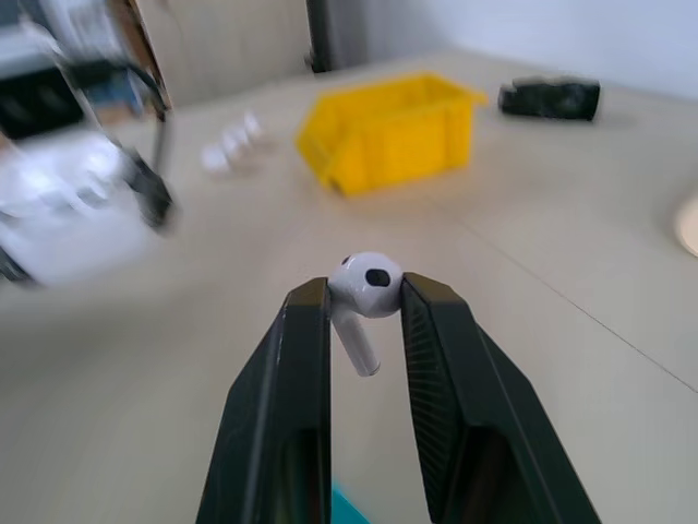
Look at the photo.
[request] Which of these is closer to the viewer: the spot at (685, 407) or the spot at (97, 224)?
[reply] the spot at (97, 224)
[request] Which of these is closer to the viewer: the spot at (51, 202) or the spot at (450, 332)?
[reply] the spot at (450, 332)
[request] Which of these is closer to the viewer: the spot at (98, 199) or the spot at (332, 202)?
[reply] the spot at (98, 199)
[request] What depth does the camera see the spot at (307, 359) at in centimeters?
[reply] about 6.5 centimetres
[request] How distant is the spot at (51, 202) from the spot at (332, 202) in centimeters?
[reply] about 30.1 centimetres
